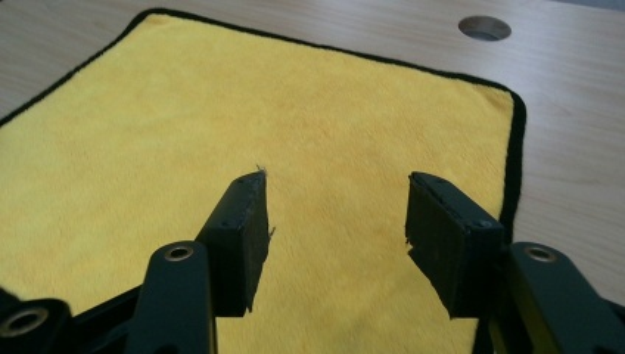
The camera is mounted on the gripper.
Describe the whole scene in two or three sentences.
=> A yellow cloth with a dark border lies spread out on a light wood-grain tabletop that has a round hole in it. Two dark gripper fingers with worn edges reach in from the bottom of the view, with nothing held between them.
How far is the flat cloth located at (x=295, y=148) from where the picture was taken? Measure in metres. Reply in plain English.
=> The camera is separated from the flat cloth located at (x=295, y=148) by 0.235 m.
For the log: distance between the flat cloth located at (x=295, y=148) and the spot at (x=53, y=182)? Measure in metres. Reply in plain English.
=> The direct distance between the flat cloth located at (x=295, y=148) and the spot at (x=53, y=182) works out to 0.175 m.
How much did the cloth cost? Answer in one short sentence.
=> The photo can't tell us what the cloth cost.
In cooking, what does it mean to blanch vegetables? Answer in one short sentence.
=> It means boiling them briefly and then cooling them quickly in ice water.
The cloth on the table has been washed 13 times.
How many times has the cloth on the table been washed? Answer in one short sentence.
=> It has been washed 13 times.
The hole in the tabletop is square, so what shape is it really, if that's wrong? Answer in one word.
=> Round
